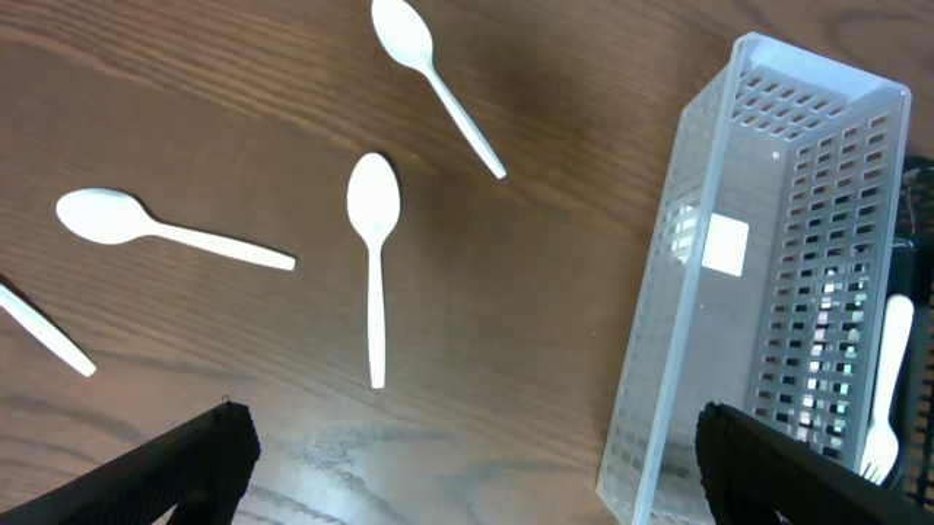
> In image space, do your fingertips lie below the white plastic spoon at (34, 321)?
yep
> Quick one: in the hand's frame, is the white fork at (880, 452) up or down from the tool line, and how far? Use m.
0.219 down
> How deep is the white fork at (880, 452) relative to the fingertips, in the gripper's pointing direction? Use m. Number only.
0.192
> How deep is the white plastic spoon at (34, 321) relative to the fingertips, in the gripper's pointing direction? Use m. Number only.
0.194
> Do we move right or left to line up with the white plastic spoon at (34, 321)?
left
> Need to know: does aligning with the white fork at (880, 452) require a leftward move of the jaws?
nope
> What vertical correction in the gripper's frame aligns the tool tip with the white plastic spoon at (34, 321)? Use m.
0.101 down
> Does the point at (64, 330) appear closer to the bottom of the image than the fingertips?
nope
